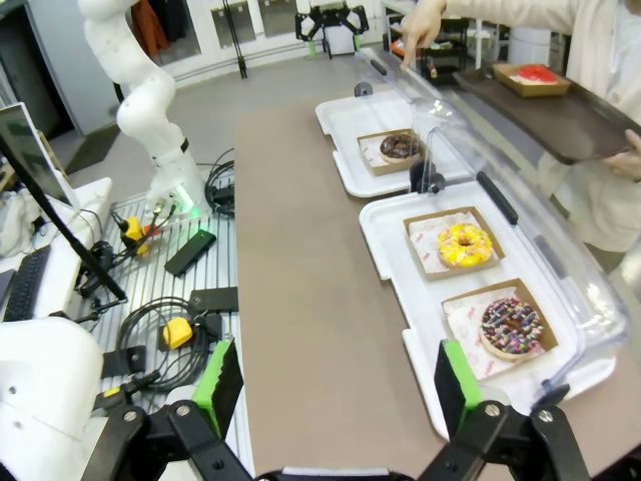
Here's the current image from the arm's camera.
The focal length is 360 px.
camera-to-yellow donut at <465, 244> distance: 22.6 inches.
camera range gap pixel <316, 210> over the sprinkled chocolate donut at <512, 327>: 11.2 inches.
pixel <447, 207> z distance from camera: 25.8 inches.
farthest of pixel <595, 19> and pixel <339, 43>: Pixel <339, 43>.
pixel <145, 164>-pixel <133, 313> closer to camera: Pixel <133, 313>.
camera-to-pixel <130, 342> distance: 29.3 inches.
